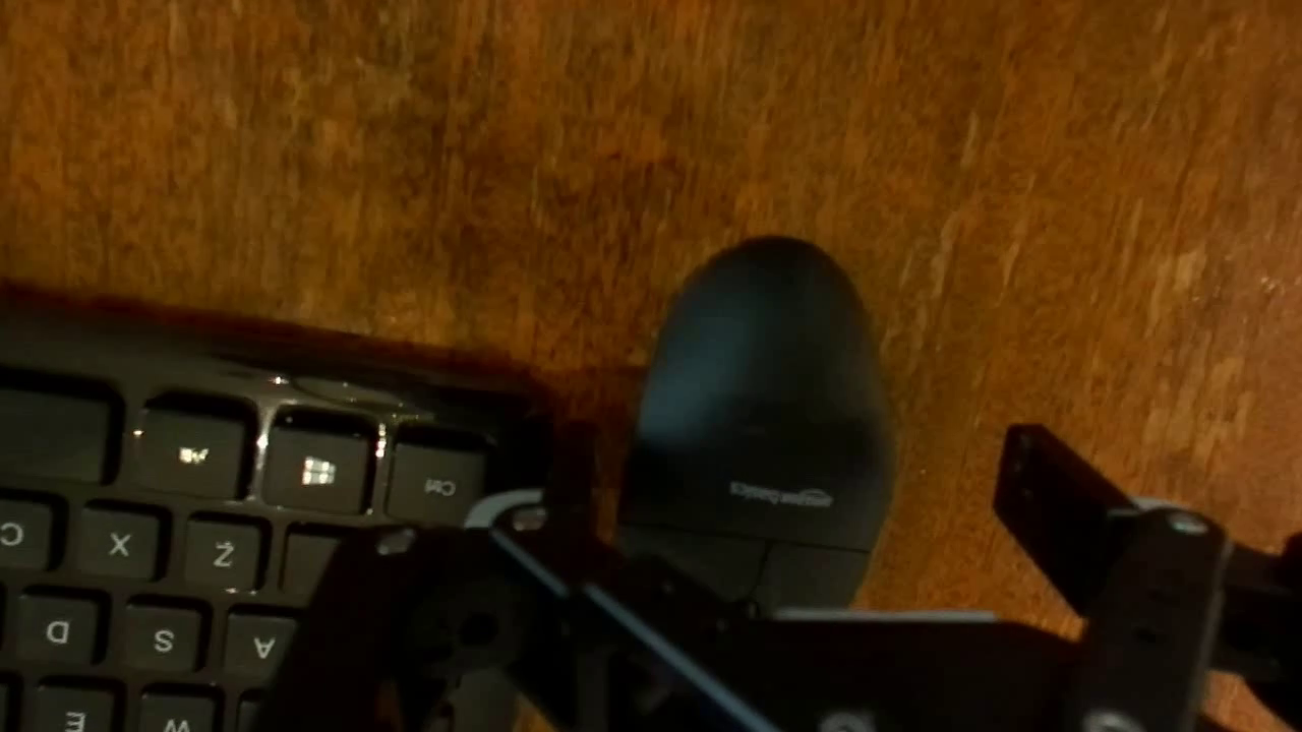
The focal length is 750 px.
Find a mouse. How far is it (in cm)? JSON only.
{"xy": [758, 407], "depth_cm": 15.2}
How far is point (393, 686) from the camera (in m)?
0.08
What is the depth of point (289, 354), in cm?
15.3
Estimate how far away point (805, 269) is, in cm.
16.0
